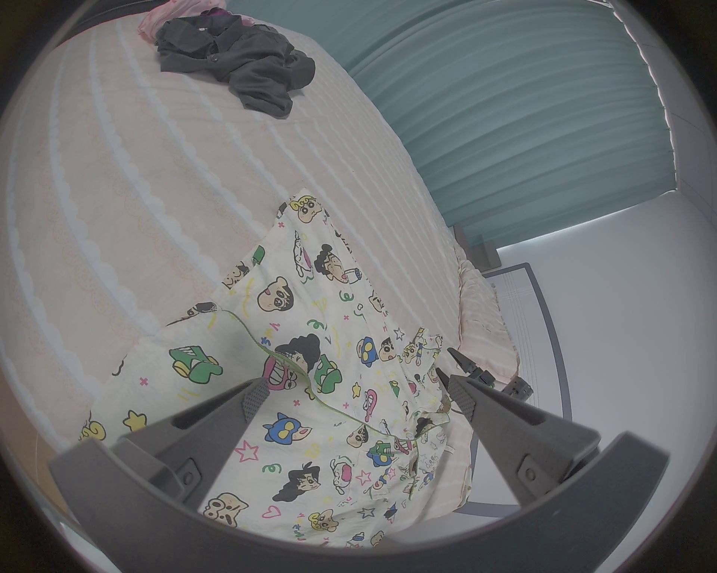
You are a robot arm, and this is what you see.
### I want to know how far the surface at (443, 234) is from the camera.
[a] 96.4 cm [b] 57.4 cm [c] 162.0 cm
[a] 96.4 cm

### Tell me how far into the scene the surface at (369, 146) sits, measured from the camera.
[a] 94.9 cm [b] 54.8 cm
[b] 54.8 cm

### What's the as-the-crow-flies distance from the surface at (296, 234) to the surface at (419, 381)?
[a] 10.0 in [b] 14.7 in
[b] 14.7 in

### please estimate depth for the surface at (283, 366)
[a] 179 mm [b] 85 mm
[a] 179 mm

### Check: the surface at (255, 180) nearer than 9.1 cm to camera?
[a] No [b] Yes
[a] No

